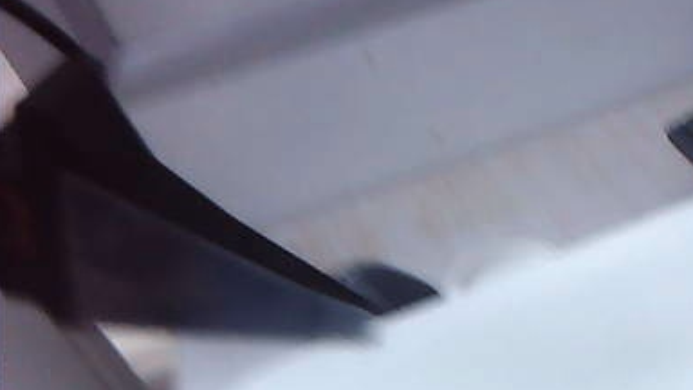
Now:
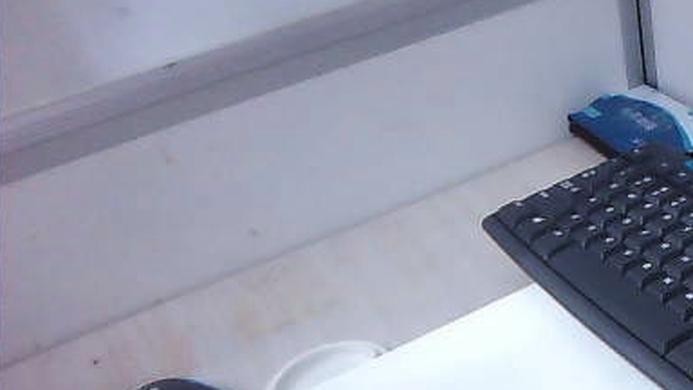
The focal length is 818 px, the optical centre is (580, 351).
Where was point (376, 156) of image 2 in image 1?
[556, 65]
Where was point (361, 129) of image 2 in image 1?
[546, 37]
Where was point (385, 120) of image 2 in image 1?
[569, 29]
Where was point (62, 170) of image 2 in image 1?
[278, 61]
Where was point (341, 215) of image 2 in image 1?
[518, 123]
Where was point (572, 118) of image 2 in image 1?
out of view
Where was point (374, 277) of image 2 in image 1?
[549, 183]
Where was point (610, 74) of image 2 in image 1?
out of view
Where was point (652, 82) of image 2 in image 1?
out of view
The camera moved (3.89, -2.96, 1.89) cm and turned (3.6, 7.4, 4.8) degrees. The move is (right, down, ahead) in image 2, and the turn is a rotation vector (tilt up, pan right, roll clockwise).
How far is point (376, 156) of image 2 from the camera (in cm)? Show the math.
In image 1: (556, 65)
Lens distortion: small
Without the rotation = (556, 65) rotated by (-3.6, -7.4, -4.8) degrees = (429, 125)
Shift in x = 429 - 376 = 53 px
Pixels from centre = 429 - 580 = -151 px
Depth = (focal length * move right - pixels from centre * move ahead) / shift = (818 * 3.89 - (-151) * 1.89) / 53 = (3182.02 - (-285.39)) / 53 = 3467.41 / 53 = 65.4 cm
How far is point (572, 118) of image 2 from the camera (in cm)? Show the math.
In image 1: out of view, so can't triangulate
Depth: about 72.9 cm
